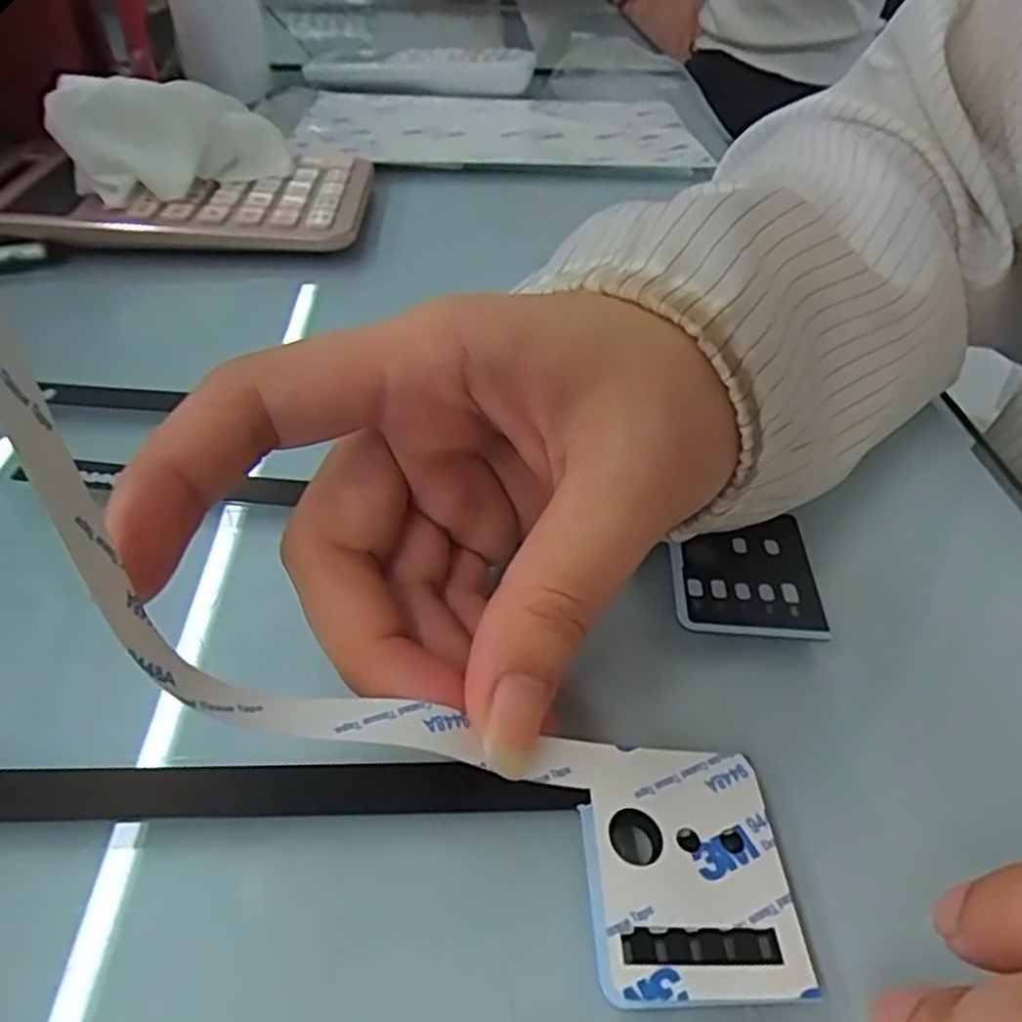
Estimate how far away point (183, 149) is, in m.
0.335
